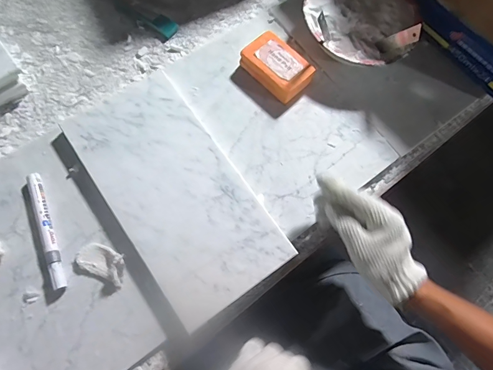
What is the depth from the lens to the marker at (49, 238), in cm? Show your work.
Opposite edges: (32, 173), (60, 289)
Real size across the view ≈ 14.1 cm
Size in the image = √((60 − 32)² + (289 − 173)²) = 119 px
Focal length ≈ 360 px
Distance = focal length × real size / size in the image = 360 × 14.1 / 119 = 42.7 cm
